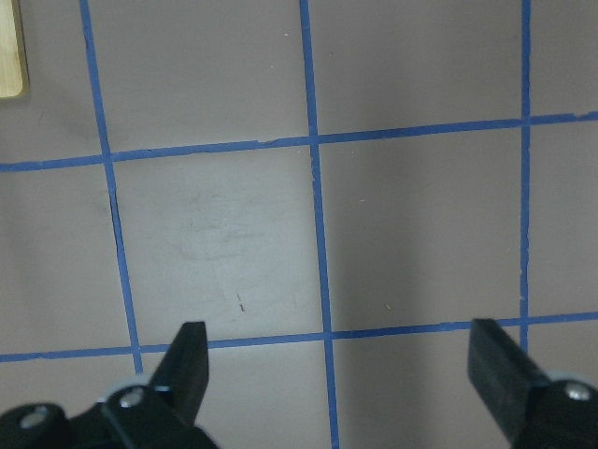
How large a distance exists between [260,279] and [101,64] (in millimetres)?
301

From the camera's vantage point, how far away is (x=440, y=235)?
513 millimetres

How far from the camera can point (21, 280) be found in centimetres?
52.8

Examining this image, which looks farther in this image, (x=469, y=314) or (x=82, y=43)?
(x=469, y=314)

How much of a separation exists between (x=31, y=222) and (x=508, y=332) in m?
0.59

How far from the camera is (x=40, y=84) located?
48.7 cm

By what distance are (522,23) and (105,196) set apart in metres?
0.51

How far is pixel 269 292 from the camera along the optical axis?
52.8 cm

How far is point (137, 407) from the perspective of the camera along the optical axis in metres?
0.10

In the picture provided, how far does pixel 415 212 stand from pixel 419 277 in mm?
78

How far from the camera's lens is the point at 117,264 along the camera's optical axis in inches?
20.60

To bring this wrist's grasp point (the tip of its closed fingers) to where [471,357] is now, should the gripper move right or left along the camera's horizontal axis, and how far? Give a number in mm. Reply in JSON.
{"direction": "right", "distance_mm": 42}

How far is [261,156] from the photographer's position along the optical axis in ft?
1.64

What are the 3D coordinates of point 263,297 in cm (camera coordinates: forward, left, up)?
(52.9, 5.3, -9.1)

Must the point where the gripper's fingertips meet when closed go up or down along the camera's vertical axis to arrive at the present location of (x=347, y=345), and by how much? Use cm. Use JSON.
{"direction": "down", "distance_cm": 11.2}

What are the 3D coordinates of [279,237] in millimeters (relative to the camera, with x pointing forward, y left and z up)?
(515, 32, -17)

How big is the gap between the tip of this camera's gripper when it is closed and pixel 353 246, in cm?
36.0

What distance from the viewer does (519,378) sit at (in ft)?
0.36

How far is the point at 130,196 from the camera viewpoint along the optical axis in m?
0.51

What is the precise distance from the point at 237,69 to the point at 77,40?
179mm

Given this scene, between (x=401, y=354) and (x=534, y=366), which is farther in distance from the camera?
(x=401, y=354)

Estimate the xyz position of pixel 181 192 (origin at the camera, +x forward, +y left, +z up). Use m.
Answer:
(0.507, 0.145, 0.036)

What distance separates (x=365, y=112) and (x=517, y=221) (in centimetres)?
21.8

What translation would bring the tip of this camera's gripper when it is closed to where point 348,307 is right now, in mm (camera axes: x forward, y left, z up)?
(371, -40, -63)

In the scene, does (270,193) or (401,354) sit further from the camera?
(401,354)
